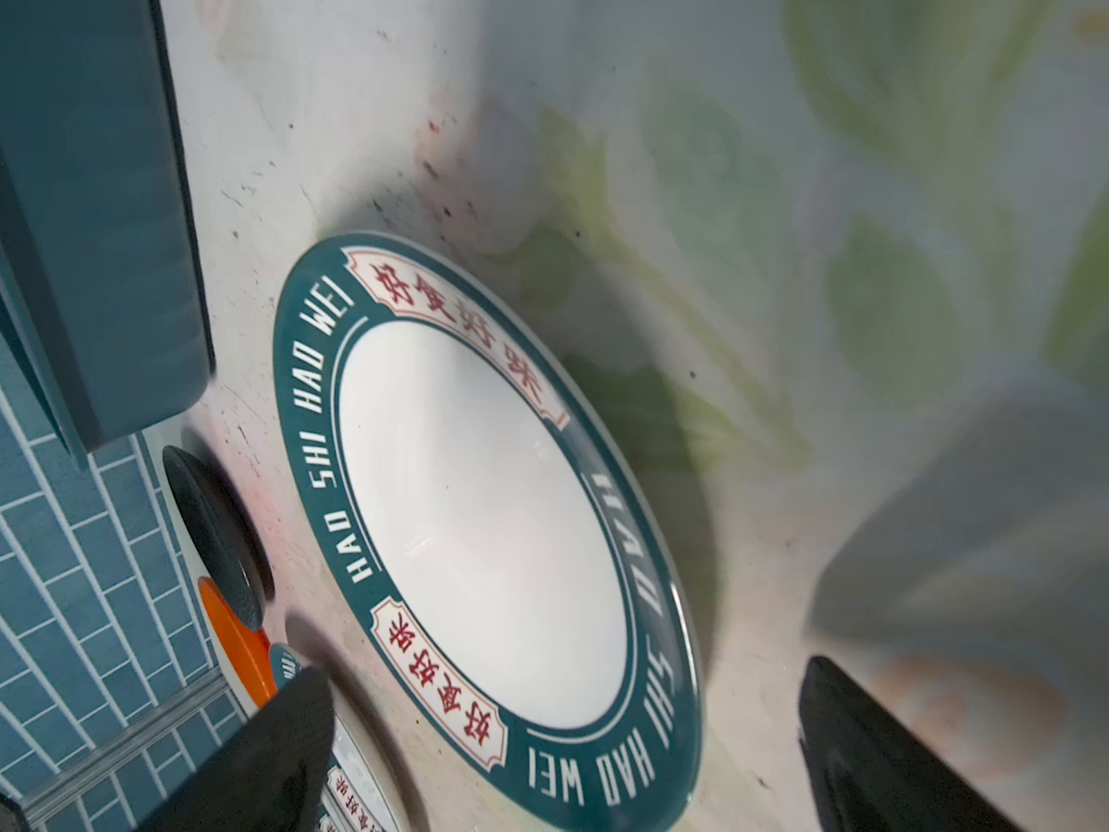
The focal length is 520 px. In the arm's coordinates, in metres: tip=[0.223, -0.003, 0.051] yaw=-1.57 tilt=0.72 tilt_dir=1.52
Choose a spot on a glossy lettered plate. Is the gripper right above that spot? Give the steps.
Glossy lettered plate: pixel (480, 518)
Going straight down, the gripper lands at: (634, 589)
Gap right in the image ≈ -0.063 m
Gap up in the image ≈ -0.021 m (measured in the arm's xy plane; from this camera angle, the point appears above the landing spot)
Image right, in the arm's axes = (cos(yaw), sin(yaw)) = (cos(-1.57), sin(-1.57)) = (0.001, -1.000)
Image up, in the arm's axes = (-sin(yaw), cos(yaw)) = (1.000, 0.001)
Move = gap right * image right + gap up * image up = -0.063 * (0.001, -1.000) + (-0.021) * (1.000, 0.001) = (-0.021, 0.063) m
New position = tip + move = (0.223, -0.003) + (-0.021, 0.063) = (0.202, 0.060) m
Distance to move = sqrt((-0.021)^2 + 0.063^2) = 0.066 m
Lined up (within 0.02 m)? 0.066 >= 0.02, so no
